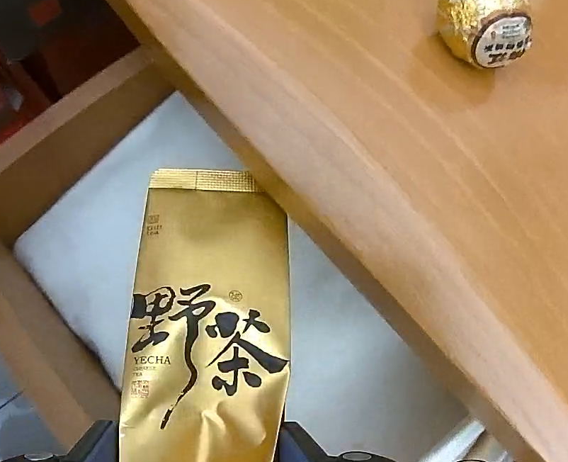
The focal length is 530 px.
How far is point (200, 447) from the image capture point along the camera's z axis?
0.403ft

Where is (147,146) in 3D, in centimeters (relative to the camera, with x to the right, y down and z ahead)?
(-8.7, -5.7, 33.8)

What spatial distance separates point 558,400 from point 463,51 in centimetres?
15.6

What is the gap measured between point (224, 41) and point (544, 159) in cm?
15.6

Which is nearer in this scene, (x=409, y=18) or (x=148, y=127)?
(x=409, y=18)

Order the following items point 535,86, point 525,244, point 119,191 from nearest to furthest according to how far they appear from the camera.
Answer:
point 525,244 → point 535,86 → point 119,191

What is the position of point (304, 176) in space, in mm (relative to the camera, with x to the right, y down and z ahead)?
(8, -22, 216)

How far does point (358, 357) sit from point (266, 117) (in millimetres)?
133

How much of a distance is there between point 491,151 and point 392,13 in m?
0.082

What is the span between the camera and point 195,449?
0.122 m

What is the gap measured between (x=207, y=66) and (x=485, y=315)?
156 millimetres

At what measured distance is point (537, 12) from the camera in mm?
269

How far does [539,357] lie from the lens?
0.651 ft

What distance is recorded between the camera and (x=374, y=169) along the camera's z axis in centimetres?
21.3

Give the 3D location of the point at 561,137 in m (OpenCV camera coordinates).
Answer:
(0.139, -0.050, 0.237)

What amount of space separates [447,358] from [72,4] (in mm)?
412

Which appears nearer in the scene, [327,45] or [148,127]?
[327,45]

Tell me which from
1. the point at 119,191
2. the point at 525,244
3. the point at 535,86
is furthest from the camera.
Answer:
the point at 119,191

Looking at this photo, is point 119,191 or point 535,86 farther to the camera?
point 119,191

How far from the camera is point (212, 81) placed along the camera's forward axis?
22.5cm

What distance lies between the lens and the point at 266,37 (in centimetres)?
22.9

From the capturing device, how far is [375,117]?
222 mm

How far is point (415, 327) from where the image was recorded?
206mm
